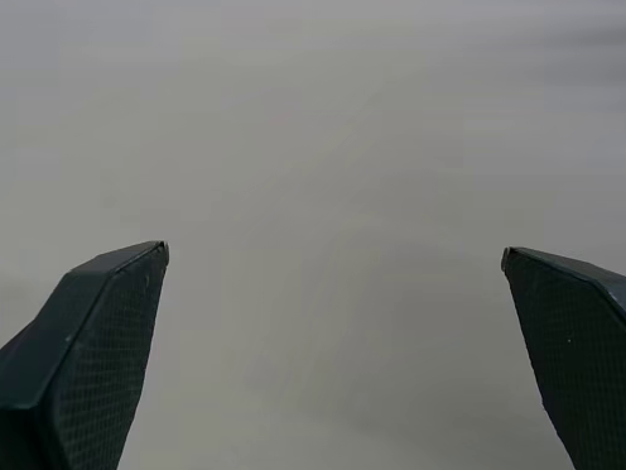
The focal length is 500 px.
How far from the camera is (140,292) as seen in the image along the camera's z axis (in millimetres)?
85

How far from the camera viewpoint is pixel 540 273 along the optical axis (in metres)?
0.089

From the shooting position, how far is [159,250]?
95mm

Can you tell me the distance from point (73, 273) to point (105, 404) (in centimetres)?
2.0

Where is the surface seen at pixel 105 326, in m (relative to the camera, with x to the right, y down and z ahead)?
(-0.029, 0.013, 0.069)

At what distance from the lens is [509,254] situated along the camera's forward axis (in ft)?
0.335

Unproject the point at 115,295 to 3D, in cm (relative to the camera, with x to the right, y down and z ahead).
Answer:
(-2.9, 0.9, 7.3)

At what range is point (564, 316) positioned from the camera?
0.081 m

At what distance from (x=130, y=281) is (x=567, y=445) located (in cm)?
7.5

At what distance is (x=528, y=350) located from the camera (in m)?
0.094

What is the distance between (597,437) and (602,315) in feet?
0.059

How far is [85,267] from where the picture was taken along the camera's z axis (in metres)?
0.077

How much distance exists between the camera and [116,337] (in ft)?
0.240

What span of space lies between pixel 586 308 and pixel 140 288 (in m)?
0.071

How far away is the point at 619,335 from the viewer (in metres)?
0.068

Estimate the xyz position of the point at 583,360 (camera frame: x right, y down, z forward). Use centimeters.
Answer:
(4.1, 1.9, 7.6)

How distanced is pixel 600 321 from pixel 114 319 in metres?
0.071
